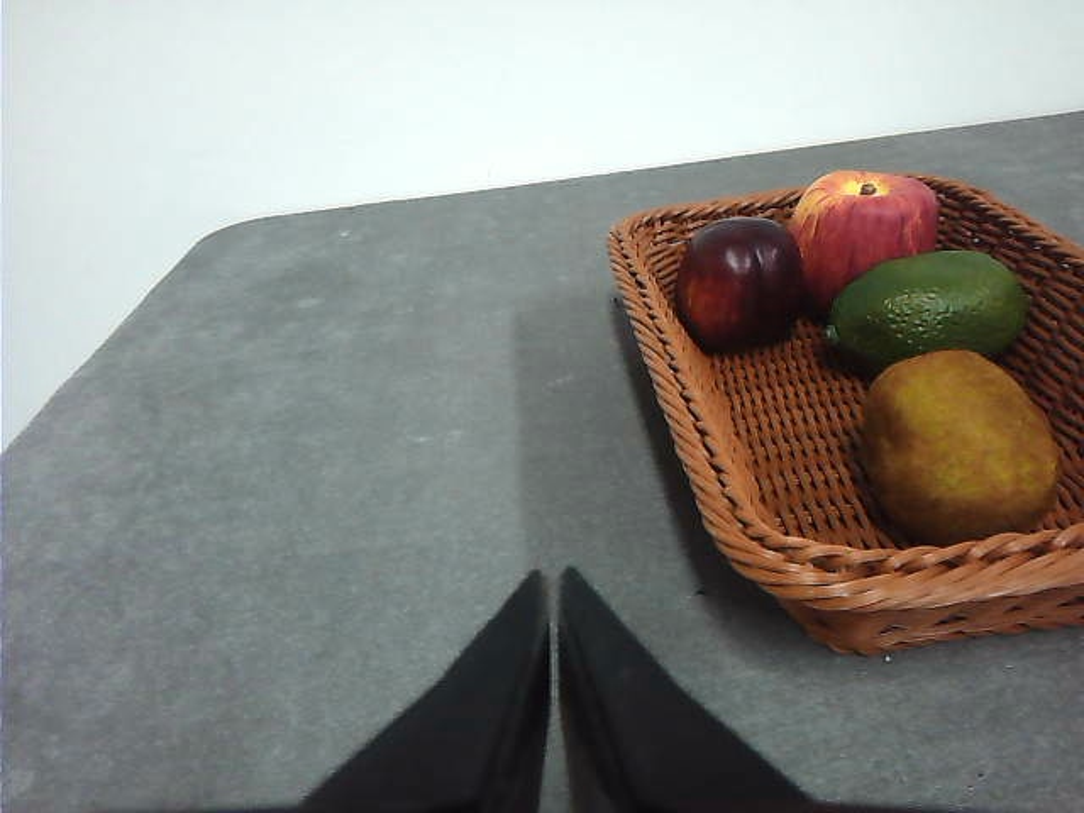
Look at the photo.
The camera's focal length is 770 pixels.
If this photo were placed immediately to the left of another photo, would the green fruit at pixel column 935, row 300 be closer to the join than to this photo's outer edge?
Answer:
Yes.
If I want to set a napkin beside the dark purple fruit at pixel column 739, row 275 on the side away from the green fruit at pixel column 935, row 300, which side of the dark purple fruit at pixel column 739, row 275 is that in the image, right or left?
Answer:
Left.
